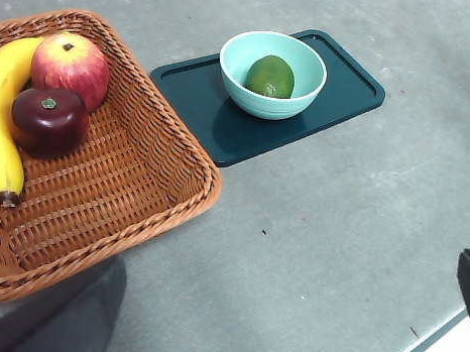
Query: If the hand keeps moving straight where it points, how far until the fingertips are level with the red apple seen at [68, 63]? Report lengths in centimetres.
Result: Approximately 31.8 cm.
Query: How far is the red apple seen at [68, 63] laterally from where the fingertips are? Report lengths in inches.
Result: Left 8.2 in.
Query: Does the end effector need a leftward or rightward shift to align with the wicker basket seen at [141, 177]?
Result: Left.
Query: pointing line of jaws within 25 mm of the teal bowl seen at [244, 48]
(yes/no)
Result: No.
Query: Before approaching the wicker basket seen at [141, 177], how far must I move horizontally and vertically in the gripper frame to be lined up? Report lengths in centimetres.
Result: Left 14.6 cm and down 10.1 cm.
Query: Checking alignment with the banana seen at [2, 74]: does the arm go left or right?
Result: Left.
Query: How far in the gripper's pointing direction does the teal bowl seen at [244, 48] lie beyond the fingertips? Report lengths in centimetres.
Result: Approximately 43.7 cm.
